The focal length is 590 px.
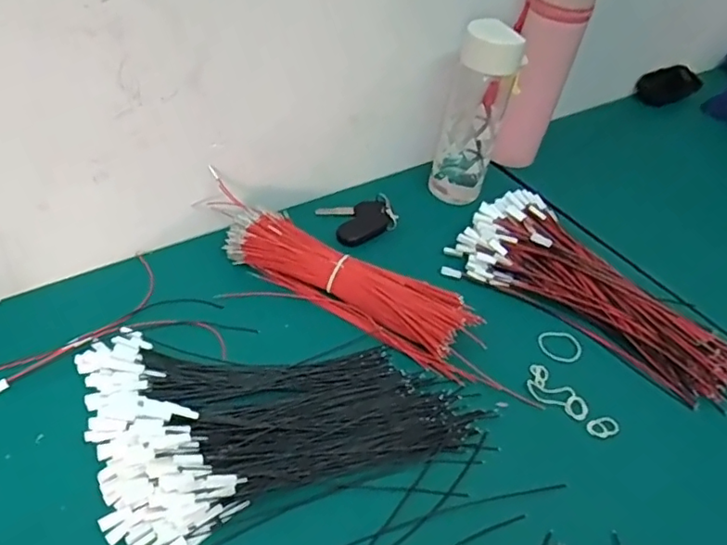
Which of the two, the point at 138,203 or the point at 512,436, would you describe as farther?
the point at 138,203

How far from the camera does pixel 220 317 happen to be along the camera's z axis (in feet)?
1.67

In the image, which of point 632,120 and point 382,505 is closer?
point 382,505

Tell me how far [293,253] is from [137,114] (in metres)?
0.18

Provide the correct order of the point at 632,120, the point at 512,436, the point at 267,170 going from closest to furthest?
1. the point at 512,436
2. the point at 267,170
3. the point at 632,120

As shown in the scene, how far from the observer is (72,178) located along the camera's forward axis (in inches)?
18.23

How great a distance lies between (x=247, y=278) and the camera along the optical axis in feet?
1.80

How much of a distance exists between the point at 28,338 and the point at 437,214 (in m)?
0.40

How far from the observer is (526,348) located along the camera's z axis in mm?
529

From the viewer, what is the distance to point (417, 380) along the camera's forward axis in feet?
1.59

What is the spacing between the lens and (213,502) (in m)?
0.37

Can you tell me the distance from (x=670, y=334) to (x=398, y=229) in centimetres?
27.0

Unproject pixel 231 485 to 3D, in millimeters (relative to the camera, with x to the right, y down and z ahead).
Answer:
(-87, 141, 382)

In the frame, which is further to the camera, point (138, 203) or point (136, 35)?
point (138, 203)

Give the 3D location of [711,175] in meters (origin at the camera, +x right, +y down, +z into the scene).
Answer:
(0.533, -0.149, 0.936)

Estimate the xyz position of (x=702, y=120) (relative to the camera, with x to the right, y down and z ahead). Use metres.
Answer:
(0.482, -0.216, 0.868)

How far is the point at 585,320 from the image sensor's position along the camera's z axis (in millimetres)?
558

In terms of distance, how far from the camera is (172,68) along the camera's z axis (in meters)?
0.45

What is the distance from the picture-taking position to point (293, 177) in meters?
0.62

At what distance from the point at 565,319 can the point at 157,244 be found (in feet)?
1.29

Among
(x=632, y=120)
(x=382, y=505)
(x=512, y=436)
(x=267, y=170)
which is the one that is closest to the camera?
(x=382, y=505)

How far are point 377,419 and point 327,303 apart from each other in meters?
0.13

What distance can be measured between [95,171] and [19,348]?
156 mm
